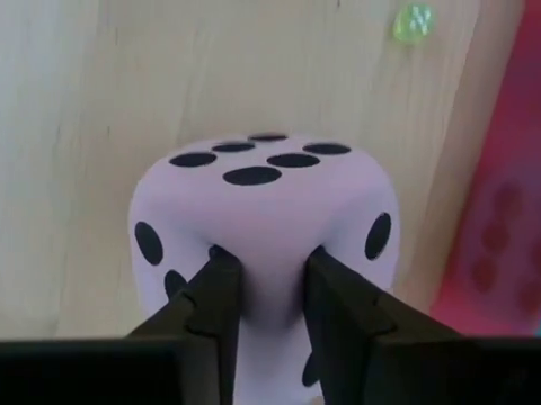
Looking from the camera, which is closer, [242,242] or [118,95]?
[242,242]

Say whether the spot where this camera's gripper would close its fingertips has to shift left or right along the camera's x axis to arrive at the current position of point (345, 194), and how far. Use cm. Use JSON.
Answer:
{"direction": "right", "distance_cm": 2.0}

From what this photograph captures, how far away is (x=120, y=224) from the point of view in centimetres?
13.5

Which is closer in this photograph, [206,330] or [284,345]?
[206,330]

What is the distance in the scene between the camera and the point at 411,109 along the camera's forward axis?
155 mm

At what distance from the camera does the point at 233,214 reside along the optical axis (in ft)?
0.312

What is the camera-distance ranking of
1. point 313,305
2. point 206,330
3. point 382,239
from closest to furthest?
point 206,330
point 313,305
point 382,239

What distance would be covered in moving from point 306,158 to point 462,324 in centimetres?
9.6

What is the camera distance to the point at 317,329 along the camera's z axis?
0.291 ft

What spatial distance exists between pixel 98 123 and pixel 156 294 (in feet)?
0.214

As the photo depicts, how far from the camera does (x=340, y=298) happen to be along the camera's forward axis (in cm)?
7.4

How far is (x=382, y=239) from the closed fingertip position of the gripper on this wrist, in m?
0.038

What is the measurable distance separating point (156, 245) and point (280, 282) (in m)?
0.043

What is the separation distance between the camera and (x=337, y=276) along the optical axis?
0.085 metres

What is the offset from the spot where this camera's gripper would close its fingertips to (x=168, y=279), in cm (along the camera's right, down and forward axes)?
(-3.3, 0.7, 0.3)

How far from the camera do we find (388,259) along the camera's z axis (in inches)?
5.09

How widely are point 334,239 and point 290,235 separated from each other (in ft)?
0.052

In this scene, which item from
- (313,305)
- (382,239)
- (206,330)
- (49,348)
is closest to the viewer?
(49,348)

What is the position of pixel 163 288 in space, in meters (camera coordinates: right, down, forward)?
(-0.035, 0.028, 0.116)

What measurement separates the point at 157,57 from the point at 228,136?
0.039m

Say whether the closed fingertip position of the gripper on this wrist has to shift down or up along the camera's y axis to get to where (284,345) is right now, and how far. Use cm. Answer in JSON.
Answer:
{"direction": "down", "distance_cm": 2.1}

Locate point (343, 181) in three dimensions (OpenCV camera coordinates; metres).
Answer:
(0.021, -0.006, 0.111)

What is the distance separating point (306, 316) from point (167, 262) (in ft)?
0.146

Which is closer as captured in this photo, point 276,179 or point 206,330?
point 206,330

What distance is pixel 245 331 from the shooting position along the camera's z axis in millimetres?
95

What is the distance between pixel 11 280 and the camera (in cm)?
12.6

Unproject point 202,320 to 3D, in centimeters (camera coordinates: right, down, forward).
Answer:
(-1.2, 2.0, 6.3)
